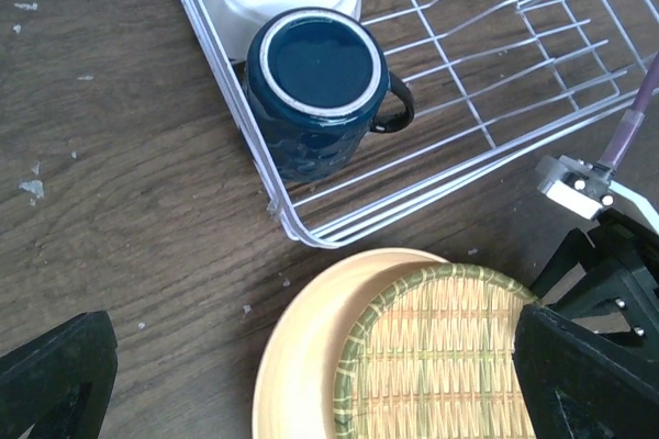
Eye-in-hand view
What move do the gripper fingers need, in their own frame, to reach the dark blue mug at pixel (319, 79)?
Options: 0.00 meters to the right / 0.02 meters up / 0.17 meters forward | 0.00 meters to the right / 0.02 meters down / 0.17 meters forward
0.00 meters to the right / 0.02 meters up / 0.17 meters forward
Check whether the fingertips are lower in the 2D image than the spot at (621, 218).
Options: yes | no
yes
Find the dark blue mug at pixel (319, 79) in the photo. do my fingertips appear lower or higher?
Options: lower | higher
lower
